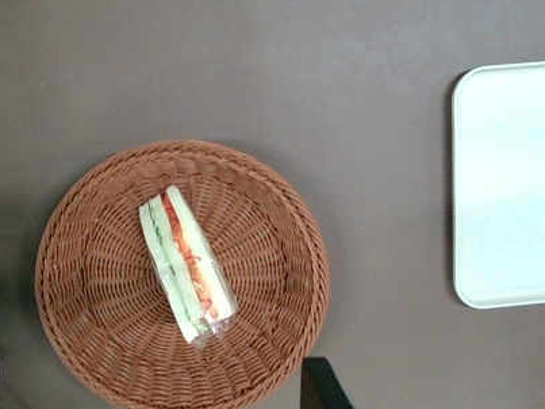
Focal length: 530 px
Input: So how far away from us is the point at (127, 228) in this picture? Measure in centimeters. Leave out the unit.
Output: 54.1
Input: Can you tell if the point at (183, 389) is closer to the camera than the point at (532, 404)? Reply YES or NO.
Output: YES.
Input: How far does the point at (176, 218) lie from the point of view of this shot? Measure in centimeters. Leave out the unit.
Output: 50.4
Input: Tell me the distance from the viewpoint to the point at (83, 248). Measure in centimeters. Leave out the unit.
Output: 54.0
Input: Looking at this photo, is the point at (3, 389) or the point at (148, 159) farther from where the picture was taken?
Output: point at (3, 389)
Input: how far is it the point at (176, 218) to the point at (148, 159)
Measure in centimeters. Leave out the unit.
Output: 6.4
